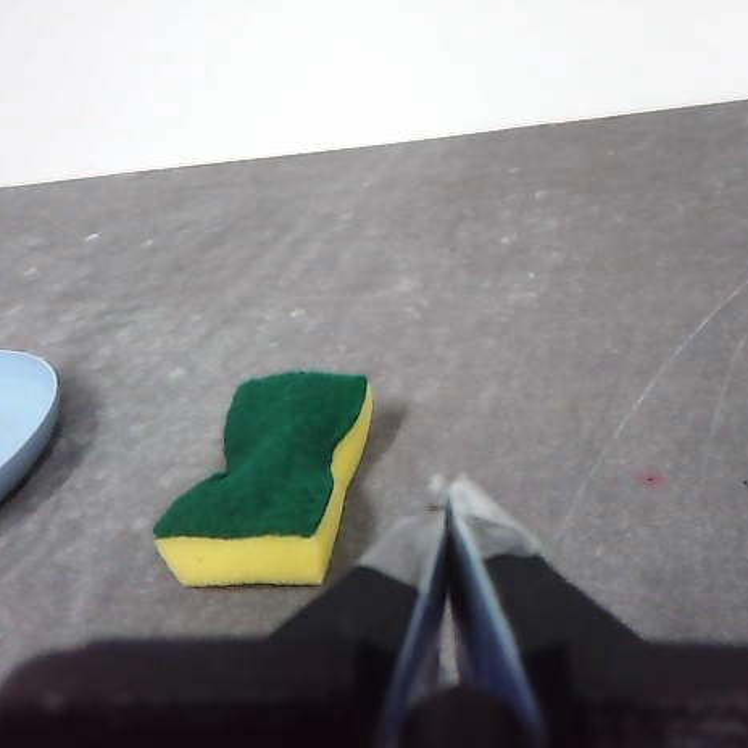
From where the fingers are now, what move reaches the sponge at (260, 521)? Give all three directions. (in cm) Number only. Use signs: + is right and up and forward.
[-7.1, -8.3, +11.7]
